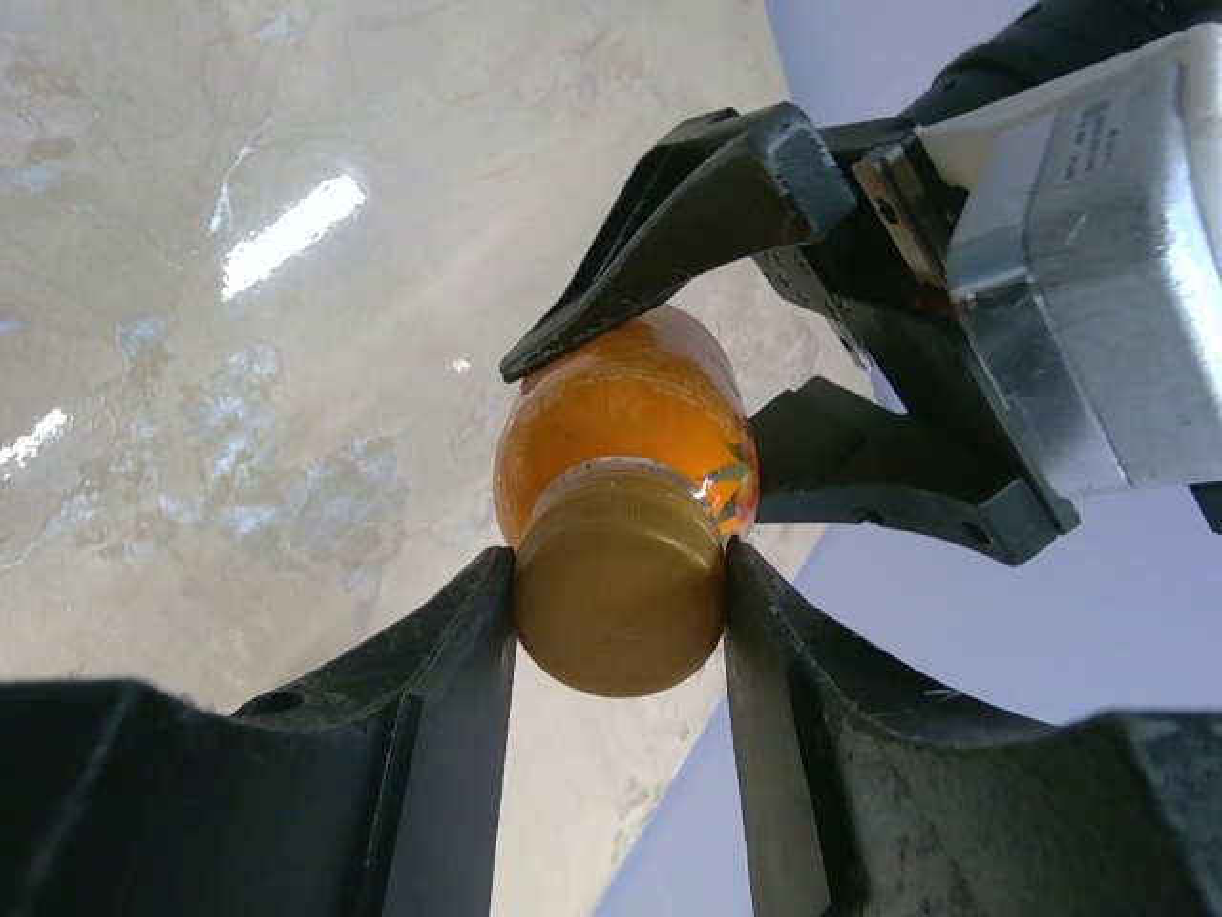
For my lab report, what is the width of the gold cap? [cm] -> 3.7 centimetres
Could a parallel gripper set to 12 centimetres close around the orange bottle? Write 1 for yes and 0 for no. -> 1
